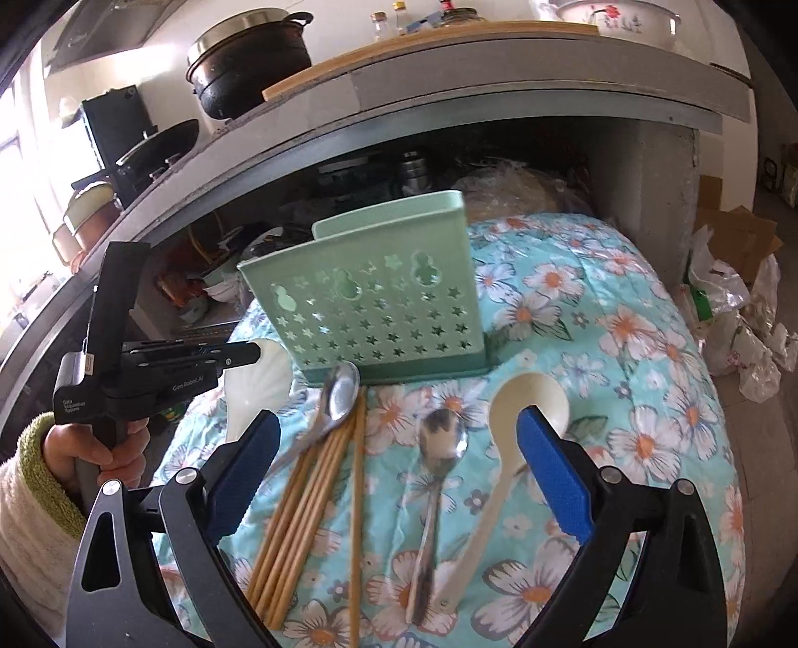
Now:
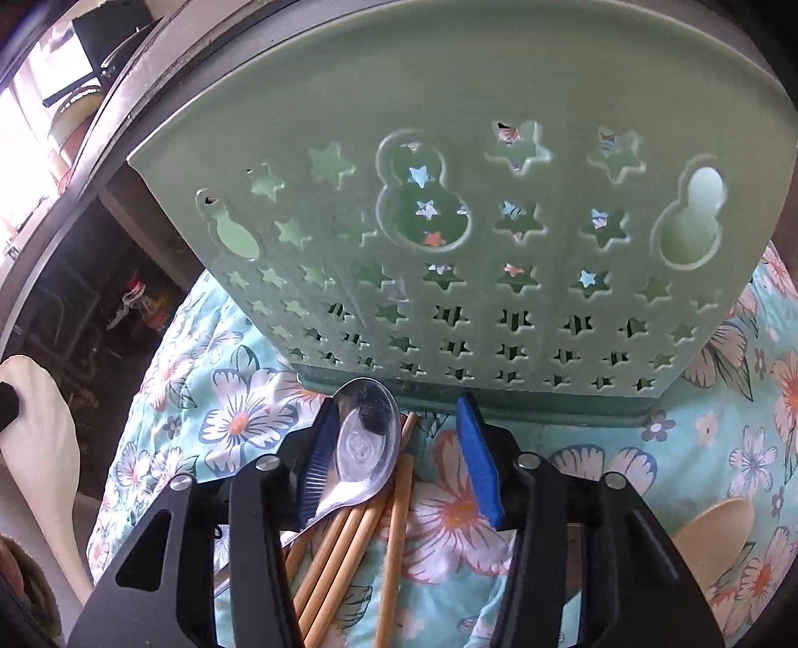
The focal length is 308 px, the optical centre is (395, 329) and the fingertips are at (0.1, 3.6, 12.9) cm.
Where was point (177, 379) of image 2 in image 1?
[224, 395]
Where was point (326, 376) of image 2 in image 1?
[320, 374]
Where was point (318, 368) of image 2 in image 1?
[316, 369]
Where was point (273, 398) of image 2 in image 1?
[293, 390]
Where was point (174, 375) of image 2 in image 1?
[223, 393]
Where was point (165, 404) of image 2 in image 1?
[216, 411]
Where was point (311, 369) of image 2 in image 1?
[313, 371]
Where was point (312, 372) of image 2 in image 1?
[313, 373]
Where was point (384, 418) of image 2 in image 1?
[349, 381]
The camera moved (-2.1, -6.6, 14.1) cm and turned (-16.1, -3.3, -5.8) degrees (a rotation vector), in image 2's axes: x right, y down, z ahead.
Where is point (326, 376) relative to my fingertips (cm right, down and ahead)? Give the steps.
In image 1: (320, 374)
Lens distortion: small
With the camera's turn undone = (320, 374) rotated by (16.1, 3.3, 5.8) degrees = (339, 280)
Shift in y = 280 - 376 = -96 px
Pixels from centre = 280 - 329 = -49 px
Depth = (focal length * move down - pixels from centre * move ahead) / shift = (308 * (-6.6) - (-49) * 14.1) / (-96) = (-2032.8 - (-690.9)) / (-96) = -1341.9 / (-96) = 14.0 cm
Right of the camera = (x - centre x) * depth / focal length = (326 - 395) * 14.0 / 308 = -3.1 cm
Down from the camera = (y - centre y) * depth / focal length = (376 - 329) * 14.0 / 308 = 2.1 cm
Offset = (right, down, depth) - fingertips = (-3.1, 2.1, 14.0) - (0.1, 3.6, 12.9) = (-3.2, -1.5, 1.1) cm
If I closed now, would that point be between the fingertips? maybe
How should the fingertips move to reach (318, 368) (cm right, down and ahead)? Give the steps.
In image 1: (316, 369)
Lens distortion: small
With the camera's turn undone = (316, 369) rotated by (16.1, 3.3, 5.8) degrees = (335, 275)
Shift in y = 275 - 368 = -93 px
Pixels from centre = 275 - 329 = -54 px
Depth = (focal length * move down - pixels from centre * move ahead) / shift = (308 * (-6.6) - (-54) * 14.1) / (-93) = (-2032.8 - (-761.4)) / (-93) = -1271.4 / (-93) = 13.7 cm
Right of the camera = (x - centre x) * depth / focal length = (318 - 395) * 13.7 / 308 = -3.4 cm
Down from the camera = (y - centre y) * depth / focal length = (368 - 329) * 13.7 / 308 = 1.7 cm
Offset = (right, down, depth) - fingertips = (-3.4, 1.7, 13.7) - (0.1, 3.6, 12.9) = (-3.5, -1.9, 0.8) cm
If I closed now, would that point be between the fingertips? maybe
